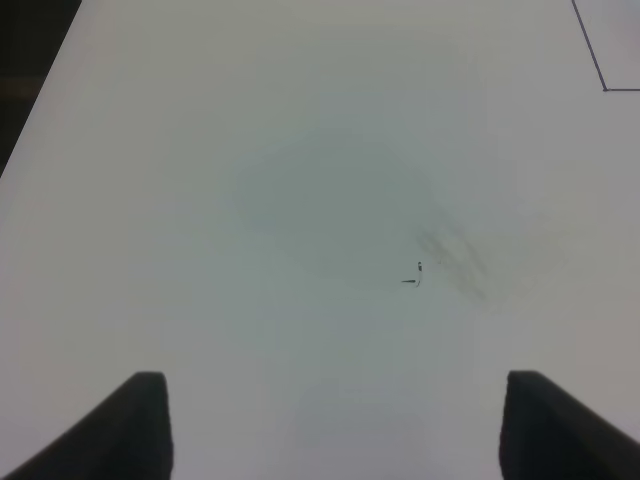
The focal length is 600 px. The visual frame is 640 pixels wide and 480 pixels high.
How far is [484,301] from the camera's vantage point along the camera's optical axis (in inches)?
15.43

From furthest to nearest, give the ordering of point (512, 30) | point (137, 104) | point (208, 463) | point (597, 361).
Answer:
1. point (512, 30)
2. point (137, 104)
3. point (597, 361)
4. point (208, 463)

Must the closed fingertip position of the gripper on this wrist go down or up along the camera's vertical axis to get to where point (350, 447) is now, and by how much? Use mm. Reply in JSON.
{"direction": "down", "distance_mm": 83}

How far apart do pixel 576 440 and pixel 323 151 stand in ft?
1.286

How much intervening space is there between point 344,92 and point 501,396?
10.97 inches

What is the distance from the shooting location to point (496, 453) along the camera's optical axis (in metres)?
0.339

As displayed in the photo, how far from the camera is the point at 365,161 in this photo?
46.3cm

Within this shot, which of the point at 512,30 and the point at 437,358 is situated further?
the point at 512,30

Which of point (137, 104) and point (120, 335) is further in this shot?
point (137, 104)

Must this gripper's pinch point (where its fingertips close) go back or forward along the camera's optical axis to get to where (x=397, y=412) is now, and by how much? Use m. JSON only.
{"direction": "forward", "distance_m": 0.226}

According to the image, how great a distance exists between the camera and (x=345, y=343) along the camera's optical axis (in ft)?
1.229

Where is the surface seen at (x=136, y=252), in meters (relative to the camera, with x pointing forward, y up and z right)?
(0.412, -0.006, -0.128)

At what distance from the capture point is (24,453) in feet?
1.097

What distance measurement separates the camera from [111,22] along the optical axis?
56.9 cm

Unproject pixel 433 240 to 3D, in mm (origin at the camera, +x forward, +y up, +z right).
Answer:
(420, 2, 75)

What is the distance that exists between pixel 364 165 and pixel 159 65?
8.28 inches

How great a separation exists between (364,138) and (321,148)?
35 millimetres

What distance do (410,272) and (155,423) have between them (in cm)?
30.6

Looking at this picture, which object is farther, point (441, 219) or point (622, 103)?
point (622, 103)

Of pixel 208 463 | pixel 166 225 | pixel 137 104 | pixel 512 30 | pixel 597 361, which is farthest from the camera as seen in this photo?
pixel 512 30

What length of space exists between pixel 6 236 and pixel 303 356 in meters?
0.224

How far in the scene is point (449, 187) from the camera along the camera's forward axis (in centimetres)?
44.8

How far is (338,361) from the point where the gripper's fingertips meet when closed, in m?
0.247

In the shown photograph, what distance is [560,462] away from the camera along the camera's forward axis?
0.319 ft

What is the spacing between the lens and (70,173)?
17.87 inches

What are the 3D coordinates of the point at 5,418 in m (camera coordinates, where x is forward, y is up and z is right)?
(0.346, -0.099, -0.181)

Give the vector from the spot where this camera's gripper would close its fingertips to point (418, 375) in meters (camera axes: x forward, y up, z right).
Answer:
(0.239, -0.049, 0.052)
